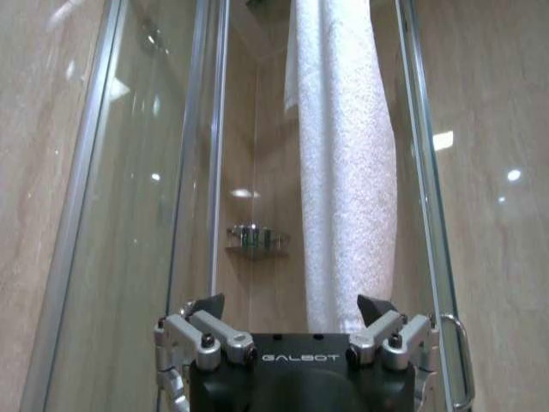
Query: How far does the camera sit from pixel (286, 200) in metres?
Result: 1.403 meters.
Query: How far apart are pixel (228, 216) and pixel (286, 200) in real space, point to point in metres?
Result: 0.297 meters.
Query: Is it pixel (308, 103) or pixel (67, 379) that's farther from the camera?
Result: Pixel (67, 379).
